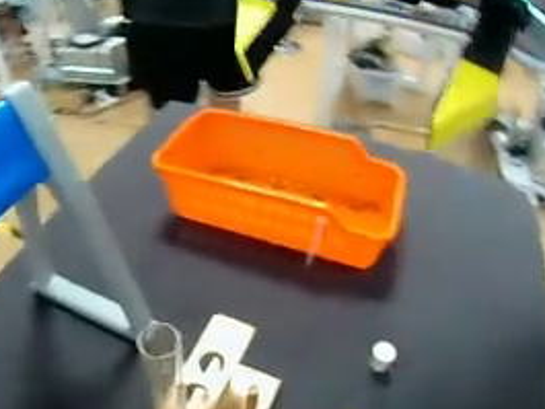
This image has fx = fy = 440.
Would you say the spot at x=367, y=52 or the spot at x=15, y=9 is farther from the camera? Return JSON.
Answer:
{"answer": "spot at x=15, y=9"}
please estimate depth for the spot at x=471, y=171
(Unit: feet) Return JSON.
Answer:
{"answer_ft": 2.3}
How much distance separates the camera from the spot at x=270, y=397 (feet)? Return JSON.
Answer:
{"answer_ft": 1.2}
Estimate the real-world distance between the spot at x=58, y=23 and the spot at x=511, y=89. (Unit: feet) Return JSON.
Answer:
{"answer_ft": 13.6}
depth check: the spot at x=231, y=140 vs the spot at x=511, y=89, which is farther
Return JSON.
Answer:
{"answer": "spot at x=511, y=89"}
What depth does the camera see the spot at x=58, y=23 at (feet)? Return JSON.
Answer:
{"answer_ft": 12.3}
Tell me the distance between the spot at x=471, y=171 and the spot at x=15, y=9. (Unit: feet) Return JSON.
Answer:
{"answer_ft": 12.8}
